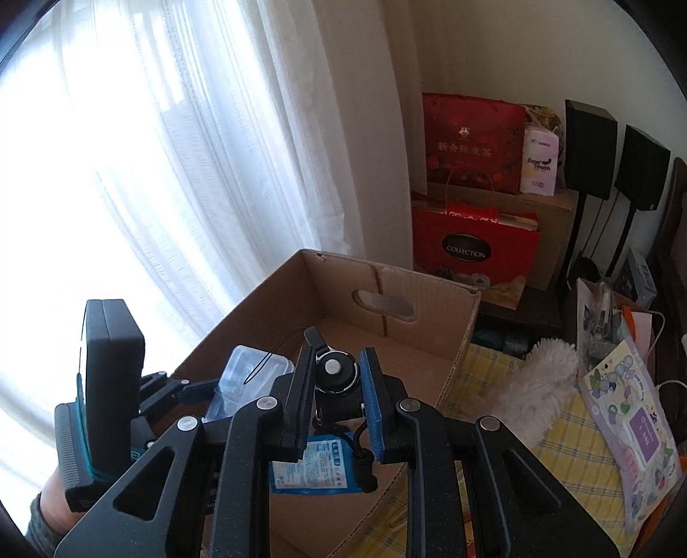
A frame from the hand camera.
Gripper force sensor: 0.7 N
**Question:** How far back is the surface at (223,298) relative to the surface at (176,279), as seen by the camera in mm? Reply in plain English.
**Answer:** The surface at (223,298) is more remote from the camera than the surface at (176,279) by 64 millimeters.

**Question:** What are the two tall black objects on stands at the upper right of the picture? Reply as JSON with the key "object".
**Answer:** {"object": "speakers"}

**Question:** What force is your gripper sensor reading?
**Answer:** My gripper force sensor reads 0.7 N.

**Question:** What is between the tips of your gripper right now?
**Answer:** A small black device with a round, silver-ringed front

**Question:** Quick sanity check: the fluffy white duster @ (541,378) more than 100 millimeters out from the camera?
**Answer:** Yep.

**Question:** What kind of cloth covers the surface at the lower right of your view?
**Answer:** A yellow checked cloth

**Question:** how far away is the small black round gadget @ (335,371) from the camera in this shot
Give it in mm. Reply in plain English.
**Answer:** Looking through the camera, the small black round gadget @ (335,371) is about 121 millimeters away.

